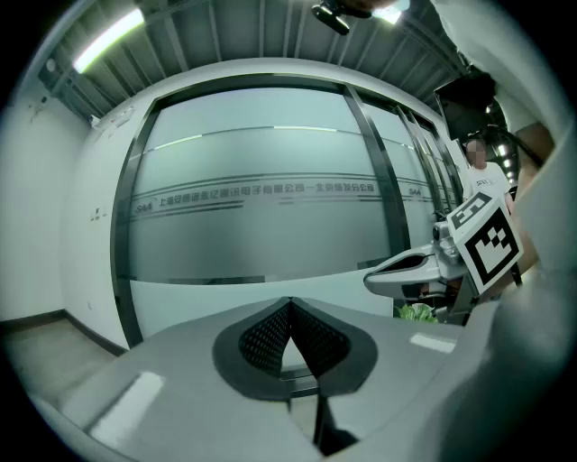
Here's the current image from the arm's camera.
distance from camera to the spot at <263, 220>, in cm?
77.7 cm.
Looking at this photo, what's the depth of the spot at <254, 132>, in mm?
834 mm.
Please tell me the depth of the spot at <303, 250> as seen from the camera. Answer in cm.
78.0 cm.
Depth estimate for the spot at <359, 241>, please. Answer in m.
0.815 m.
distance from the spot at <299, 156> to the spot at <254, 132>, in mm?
380 mm.
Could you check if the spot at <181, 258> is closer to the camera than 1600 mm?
Yes.
